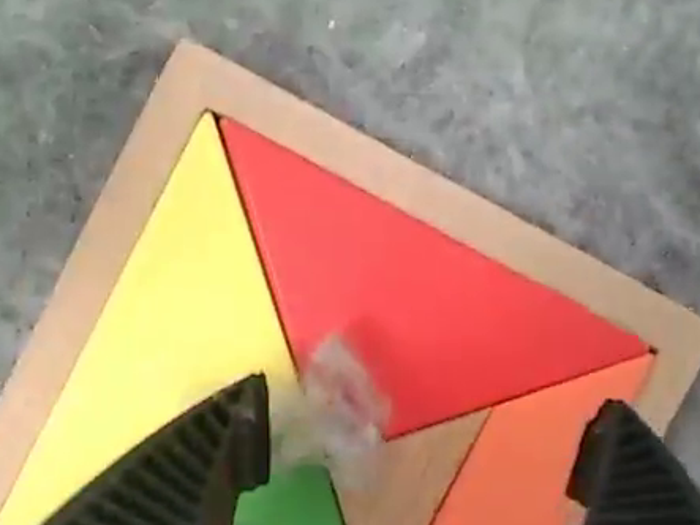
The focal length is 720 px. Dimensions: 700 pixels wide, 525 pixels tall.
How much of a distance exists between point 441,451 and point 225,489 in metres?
0.052

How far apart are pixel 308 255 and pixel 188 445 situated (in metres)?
0.047

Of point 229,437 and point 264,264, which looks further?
point 264,264

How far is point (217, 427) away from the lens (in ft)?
0.361

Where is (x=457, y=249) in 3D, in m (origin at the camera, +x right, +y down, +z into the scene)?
(0.021, -0.003, 0.143)

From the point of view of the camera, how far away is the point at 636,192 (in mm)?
156

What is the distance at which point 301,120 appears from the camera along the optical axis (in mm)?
138

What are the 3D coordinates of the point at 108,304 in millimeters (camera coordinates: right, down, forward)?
(-46, 8, 135)

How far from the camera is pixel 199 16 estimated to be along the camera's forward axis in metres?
0.143

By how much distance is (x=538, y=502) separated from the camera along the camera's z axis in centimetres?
14.6

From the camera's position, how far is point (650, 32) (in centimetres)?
15.5

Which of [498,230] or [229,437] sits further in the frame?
[498,230]

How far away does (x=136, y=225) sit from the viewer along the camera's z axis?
13.5 centimetres

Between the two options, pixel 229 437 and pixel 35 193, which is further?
pixel 35 193

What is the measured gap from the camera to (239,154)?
0.137m

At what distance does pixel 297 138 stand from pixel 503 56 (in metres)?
0.047

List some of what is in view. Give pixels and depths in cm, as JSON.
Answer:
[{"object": "square wooden tray", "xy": [112, 245], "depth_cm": 13.5}, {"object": "large yellow triangle", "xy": [160, 364], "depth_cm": 13.6}, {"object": "large red triangle", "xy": [405, 285], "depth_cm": 14.2}]

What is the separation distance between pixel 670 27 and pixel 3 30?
13.6 cm
